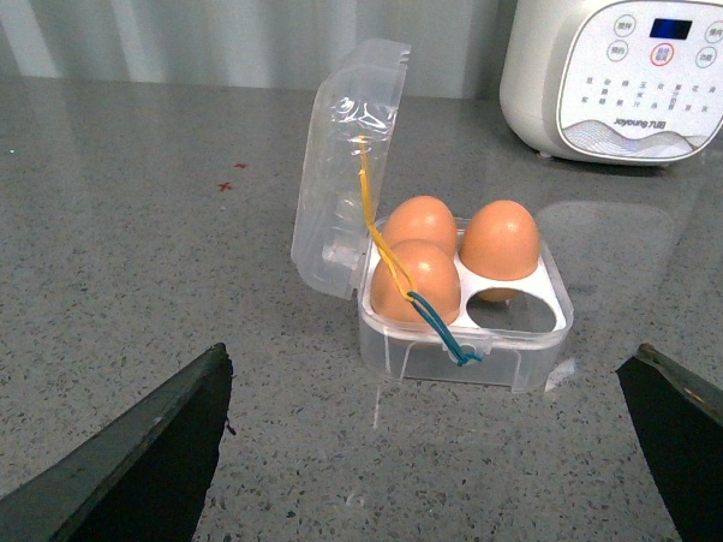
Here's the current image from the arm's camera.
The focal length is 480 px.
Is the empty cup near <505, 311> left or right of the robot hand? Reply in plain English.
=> For alignment with the empty cup near <505, 311>, the direction of travel is right.
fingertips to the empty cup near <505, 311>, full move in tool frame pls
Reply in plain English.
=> In the end effector's own frame, reaching the empty cup near <505, 311> takes a move of 5.8 cm right, 8.6 cm down and 13.7 cm forward.
